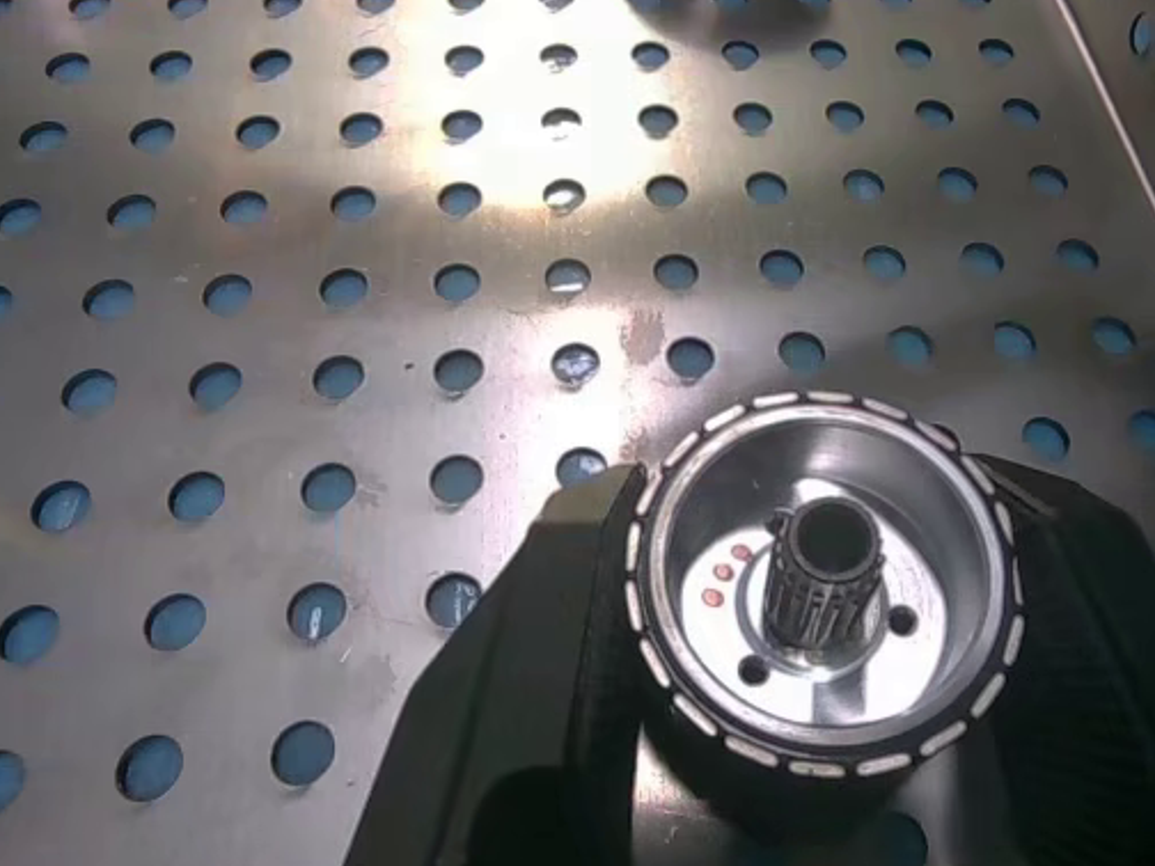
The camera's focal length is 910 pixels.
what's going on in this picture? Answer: a dark two-fingered gripper is holding a round, hollow metal part with a ridged post in its middle, above a shiny metal sheet full of holes.
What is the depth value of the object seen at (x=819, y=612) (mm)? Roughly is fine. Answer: About 85 millimeters.
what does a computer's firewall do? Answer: filters network traffic to block unwanted connections
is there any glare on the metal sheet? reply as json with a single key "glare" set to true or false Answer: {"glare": true}
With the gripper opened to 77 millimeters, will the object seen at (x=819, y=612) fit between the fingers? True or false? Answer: True.
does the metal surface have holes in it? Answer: yes, lots of them
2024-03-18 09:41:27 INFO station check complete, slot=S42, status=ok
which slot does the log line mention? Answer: the log line mentions slot S42.
